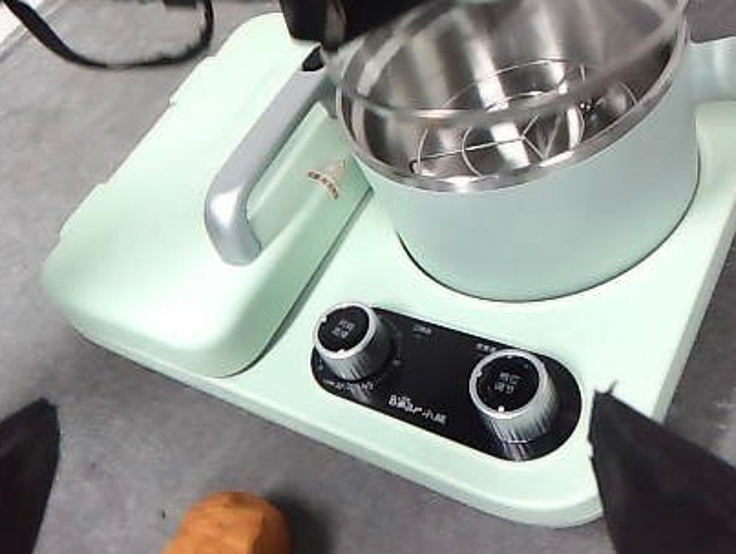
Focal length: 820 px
The depth of the spot at (687, 485) is 97 millimetres.
The scene depth at the spot at (497, 485) is 345 millimetres.
Looking at the spot at (307, 132) and the spot at (453, 127), what sits nearer the lens is the spot at (453, 127).
The distance between the lens and the spot at (274, 172) is 432 millimetres.
As the crow flies, the spot at (380, 90) to the spot at (307, 132) is 71 millimetres.
From the viewpoint of this photo, the spot at (380, 90) is 388 millimetres away.
In this image, the depth of the spot at (300, 342) is roughly 423 millimetres.
